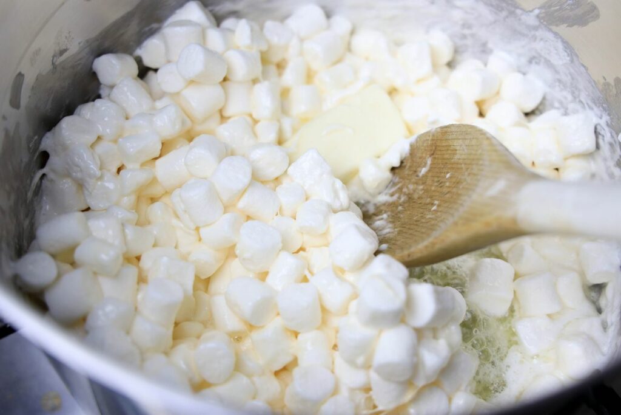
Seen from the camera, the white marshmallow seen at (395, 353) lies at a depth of 204 mm.
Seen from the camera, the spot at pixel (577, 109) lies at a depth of 274 mm.
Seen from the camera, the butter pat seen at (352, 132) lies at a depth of 266 mm.
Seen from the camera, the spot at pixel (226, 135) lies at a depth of 260 mm.
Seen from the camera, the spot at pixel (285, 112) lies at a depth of 281 mm.
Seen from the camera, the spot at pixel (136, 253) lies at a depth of 229 mm.
